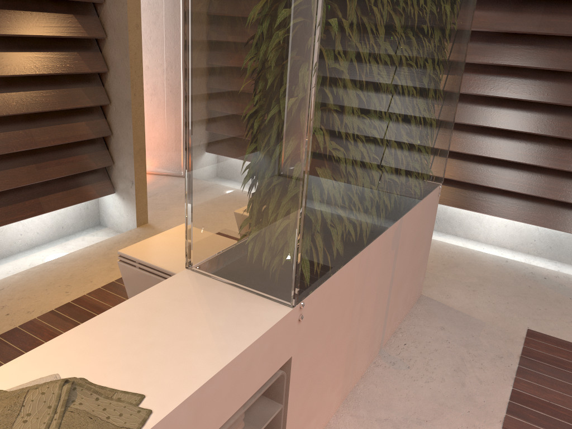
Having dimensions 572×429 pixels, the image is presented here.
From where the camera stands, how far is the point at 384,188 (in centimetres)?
163

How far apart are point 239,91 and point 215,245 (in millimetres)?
408

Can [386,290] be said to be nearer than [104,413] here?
No

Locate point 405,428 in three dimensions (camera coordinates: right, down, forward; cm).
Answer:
(41, 74, 171)

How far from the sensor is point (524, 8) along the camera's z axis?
2926 millimetres

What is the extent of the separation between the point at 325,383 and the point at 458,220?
7.64 ft

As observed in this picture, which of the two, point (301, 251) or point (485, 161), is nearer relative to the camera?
point (301, 251)

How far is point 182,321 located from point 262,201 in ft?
1.10

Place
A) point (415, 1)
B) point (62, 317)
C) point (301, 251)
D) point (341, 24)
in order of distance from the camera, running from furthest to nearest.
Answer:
point (62, 317) > point (415, 1) > point (301, 251) > point (341, 24)

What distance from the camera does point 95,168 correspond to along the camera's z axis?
9.94 ft

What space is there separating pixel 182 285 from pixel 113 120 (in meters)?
2.05

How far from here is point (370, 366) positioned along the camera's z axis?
201 cm

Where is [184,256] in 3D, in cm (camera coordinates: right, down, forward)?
(-36, 15, 177)

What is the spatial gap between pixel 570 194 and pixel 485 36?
3.63 ft

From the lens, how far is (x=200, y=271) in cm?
136

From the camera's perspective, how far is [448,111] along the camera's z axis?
2.16 meters

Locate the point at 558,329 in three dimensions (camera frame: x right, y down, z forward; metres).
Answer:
(1.30, 0.55, 2.37)

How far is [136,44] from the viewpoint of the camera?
285 cm

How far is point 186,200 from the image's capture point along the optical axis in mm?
1316

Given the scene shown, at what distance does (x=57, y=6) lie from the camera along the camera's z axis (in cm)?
265

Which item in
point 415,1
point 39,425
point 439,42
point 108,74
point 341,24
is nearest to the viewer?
point 39,425

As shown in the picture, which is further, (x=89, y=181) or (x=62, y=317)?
(x=89, y=181)

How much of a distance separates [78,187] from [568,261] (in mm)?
3168
